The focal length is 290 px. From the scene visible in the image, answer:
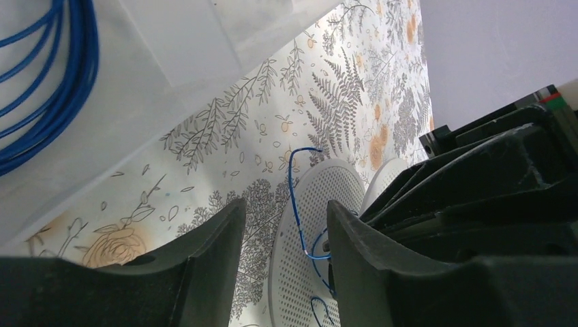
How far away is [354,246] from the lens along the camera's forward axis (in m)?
0.088

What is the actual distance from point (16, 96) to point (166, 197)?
7.4 cm

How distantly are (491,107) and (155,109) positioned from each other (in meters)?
0.776

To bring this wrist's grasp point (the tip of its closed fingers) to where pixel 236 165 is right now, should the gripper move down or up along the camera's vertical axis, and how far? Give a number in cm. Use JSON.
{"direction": "up", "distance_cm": 1.9}

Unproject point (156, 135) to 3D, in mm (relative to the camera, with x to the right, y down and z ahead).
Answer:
(-69, -16, 151)

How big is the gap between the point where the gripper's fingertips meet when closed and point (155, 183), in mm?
68

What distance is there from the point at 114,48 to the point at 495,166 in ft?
0.547

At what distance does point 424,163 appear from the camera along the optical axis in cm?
16.6

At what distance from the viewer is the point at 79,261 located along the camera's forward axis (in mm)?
124

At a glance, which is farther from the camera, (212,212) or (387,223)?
(212,212)

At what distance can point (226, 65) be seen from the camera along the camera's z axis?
0.187 meters

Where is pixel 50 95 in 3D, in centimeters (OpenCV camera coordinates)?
(-9.2, -2.8, 11.2)

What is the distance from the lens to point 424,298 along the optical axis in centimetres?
4.8

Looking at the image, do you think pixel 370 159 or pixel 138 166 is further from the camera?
pixel 370 159

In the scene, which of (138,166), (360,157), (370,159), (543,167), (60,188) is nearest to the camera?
(543,167)

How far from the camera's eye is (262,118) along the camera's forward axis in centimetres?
21.6

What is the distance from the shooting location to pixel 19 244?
0.355 feet

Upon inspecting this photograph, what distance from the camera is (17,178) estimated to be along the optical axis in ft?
0.350

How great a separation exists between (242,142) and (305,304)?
160 mm

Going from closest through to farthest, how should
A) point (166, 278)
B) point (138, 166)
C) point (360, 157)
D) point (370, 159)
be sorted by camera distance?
point (166, 278) → point (138, 166) → point (360, 157) → point (370, 159)

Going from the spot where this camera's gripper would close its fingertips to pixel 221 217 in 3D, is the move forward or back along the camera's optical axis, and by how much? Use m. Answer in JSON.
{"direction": "back", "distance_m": 0.035}

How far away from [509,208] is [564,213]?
19 mm

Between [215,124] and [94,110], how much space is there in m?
0.068

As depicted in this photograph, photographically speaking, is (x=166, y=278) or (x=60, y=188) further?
(x=60, y=188)

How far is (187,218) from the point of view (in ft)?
0.543

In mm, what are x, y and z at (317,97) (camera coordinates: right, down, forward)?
(25, -65, 276)

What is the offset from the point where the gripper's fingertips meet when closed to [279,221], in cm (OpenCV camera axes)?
(-0.7, 2.5, 8.3)
